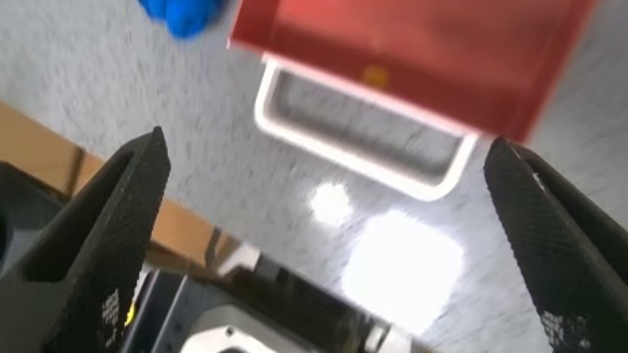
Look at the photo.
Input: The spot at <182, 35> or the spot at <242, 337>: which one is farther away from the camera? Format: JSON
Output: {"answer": "spot at <242, 337>"}
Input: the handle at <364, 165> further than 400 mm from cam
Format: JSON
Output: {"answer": false}
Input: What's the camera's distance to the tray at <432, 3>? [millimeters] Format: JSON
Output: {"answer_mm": 304}
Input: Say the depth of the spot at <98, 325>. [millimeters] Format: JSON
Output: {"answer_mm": 82}
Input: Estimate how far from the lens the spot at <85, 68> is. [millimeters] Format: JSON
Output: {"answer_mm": 395}
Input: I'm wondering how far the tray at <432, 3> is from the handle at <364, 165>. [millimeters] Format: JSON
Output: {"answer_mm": 121}
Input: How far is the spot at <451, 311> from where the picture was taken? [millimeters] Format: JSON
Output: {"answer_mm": 333}
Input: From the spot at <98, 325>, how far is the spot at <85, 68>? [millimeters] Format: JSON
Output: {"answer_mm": 379}
